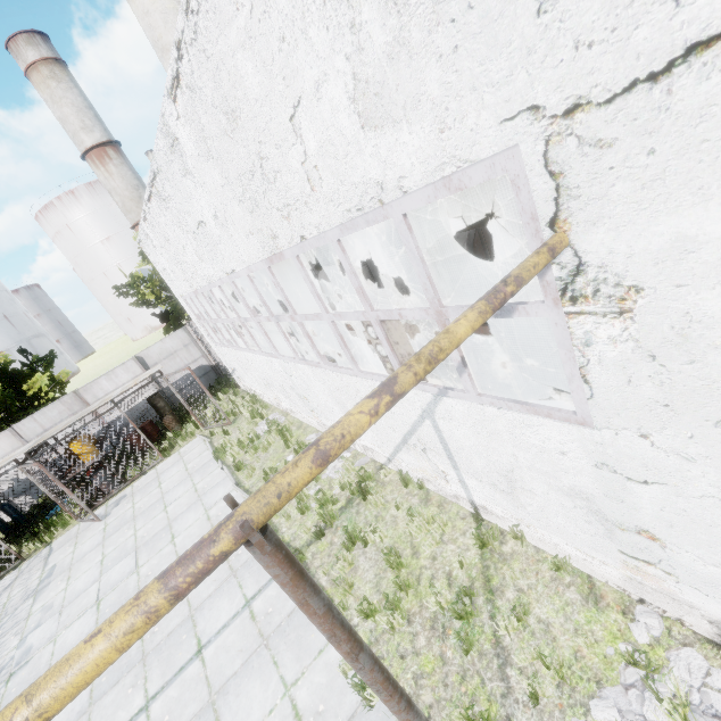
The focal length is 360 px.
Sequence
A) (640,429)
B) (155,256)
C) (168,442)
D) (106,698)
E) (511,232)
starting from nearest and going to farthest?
1. (640,429)
2. (106,698)
3. (511,232)
4. (155,256)
5. (168,442)

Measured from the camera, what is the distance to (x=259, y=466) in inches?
434

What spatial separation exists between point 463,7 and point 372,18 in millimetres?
760

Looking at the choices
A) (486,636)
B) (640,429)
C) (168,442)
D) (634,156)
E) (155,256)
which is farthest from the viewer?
(168,442)

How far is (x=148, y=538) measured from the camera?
10433mm

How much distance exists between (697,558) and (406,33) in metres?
4.92

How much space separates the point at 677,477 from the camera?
2.95 meters

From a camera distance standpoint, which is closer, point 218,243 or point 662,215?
point 662,215

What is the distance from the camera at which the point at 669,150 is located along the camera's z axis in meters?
1.87

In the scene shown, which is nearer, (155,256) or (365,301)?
(365,301)

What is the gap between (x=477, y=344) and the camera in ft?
14.9

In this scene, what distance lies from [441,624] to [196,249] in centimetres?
962

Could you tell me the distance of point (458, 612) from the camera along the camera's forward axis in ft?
16.1

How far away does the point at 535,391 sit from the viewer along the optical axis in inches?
319

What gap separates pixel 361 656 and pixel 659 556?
3.54m

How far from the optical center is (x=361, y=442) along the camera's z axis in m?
8.81

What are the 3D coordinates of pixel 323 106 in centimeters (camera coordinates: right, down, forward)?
(-35, -237, 341)

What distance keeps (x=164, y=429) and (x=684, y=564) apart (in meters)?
19.8

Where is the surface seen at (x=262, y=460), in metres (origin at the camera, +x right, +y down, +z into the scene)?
(-3.06, 3.10, 11.30)

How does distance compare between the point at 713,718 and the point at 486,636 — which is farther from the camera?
the point at 486,636

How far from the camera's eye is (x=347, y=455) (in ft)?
30.9

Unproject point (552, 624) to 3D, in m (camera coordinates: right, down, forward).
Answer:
(2.37, 3.27, 4.48)

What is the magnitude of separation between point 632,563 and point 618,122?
14.3 ft
